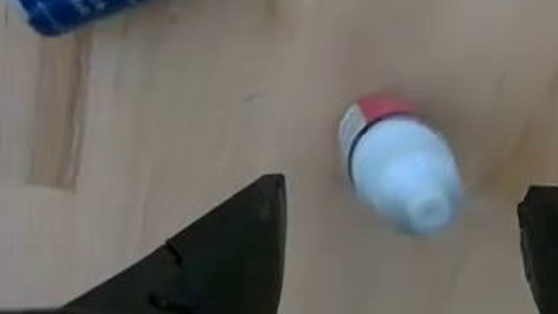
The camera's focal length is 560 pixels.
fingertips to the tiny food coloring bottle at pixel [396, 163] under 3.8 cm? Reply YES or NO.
YES
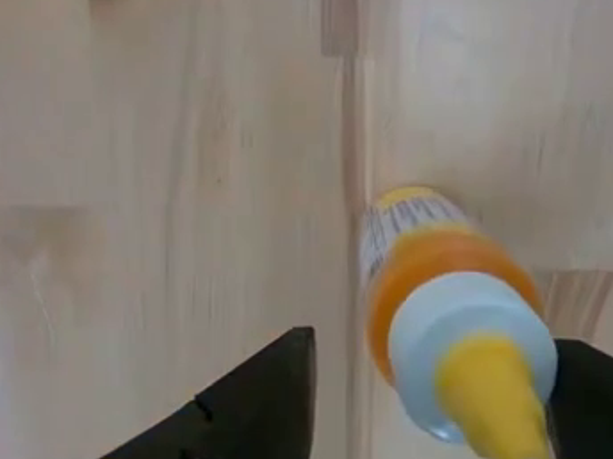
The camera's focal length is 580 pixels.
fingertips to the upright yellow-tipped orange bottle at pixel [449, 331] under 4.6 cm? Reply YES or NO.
YES
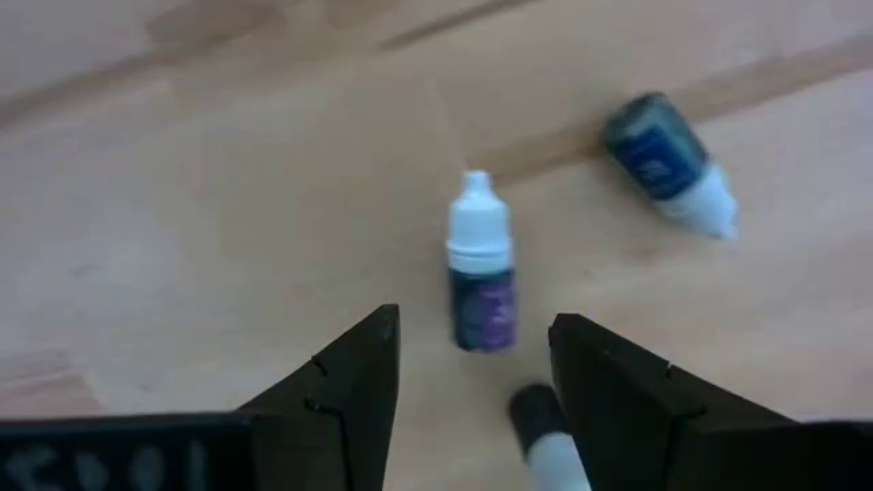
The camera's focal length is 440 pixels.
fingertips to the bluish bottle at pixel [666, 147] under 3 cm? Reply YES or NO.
NO
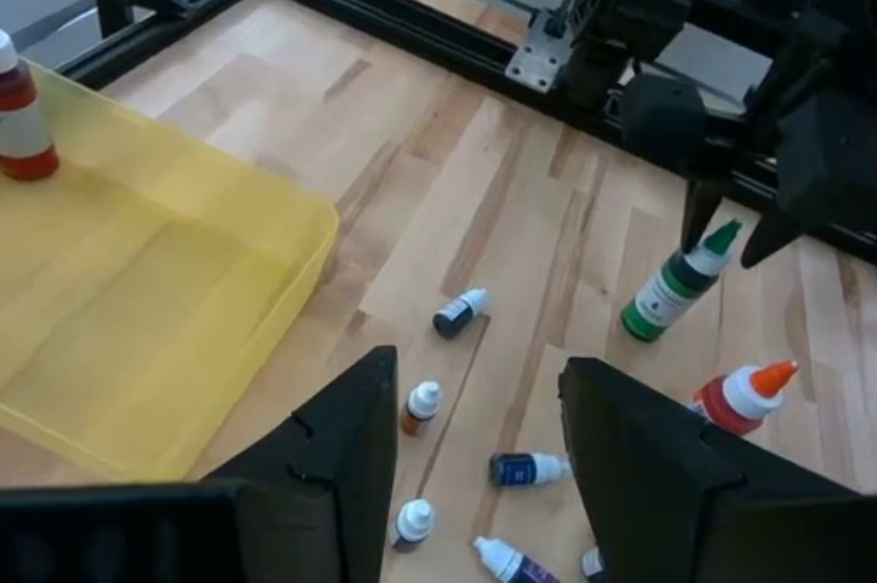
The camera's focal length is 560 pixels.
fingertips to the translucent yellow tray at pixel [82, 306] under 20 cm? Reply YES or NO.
NO
